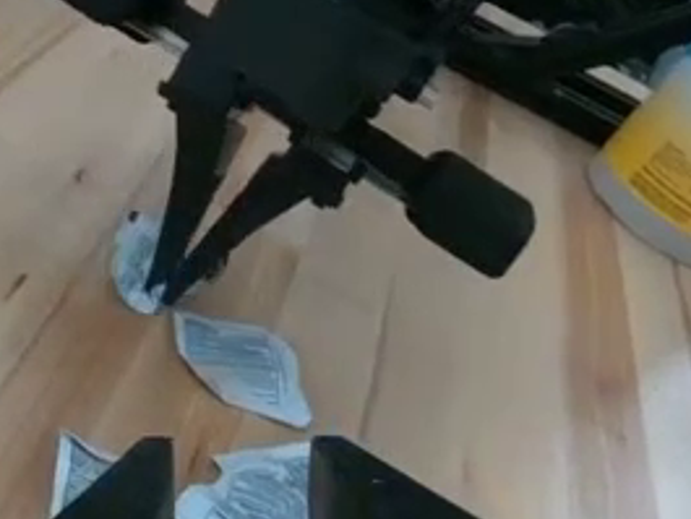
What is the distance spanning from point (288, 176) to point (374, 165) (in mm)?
28

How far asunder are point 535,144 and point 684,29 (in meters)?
0.11

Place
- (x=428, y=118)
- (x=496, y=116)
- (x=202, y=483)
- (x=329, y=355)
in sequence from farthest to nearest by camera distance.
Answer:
(x=496, y=116) > (x=428, y=118) > (x=329, y=355) > (x=202, y=483)

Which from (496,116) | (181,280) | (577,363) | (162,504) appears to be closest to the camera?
(162,504)

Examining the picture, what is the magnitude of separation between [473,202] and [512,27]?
443 millimetres

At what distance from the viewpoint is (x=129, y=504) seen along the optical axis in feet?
0.26

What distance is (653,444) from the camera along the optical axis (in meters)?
0.40

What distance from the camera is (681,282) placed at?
545 millimetres

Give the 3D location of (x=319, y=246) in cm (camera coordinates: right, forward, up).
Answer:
(-1.3, 39.3, 0.6)

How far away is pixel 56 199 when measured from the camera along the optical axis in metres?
0.33

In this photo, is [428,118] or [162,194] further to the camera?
[428,118]

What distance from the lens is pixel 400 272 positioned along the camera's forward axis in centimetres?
41.0

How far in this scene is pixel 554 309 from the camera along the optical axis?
1.485 feet

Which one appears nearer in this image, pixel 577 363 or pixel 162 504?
pixel 162 504

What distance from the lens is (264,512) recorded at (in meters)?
0.24

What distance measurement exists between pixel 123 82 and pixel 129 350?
182 mm

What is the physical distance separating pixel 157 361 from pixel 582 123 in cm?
43.6

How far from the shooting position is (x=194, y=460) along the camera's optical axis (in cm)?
26.7

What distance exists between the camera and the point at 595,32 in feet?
2.04

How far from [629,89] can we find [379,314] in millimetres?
364

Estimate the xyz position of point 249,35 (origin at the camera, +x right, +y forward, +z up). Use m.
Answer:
(-0.031, 0.265, 0.069)

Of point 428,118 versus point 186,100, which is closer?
point 186,100

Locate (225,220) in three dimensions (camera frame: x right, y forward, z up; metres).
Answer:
(-0.042, 0.292, 0.014)
